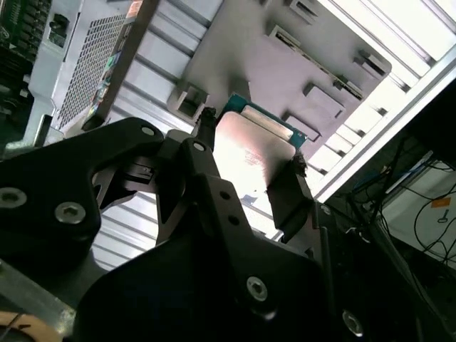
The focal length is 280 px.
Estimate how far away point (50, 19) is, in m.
0.180
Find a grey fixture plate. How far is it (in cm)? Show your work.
Pixel: (236, 53)
Edge pixels: (211, 25), (355, 107)
Size in the image = √((355 - 211)² + (107 - 25)²) = 166 px
Physical size ≈ 21.5 cm
Depth = focal length · physical size / size in the image = 280 · 21.5 / 166 = 36.3 cm
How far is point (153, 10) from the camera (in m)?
0.312
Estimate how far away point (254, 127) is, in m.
0.140
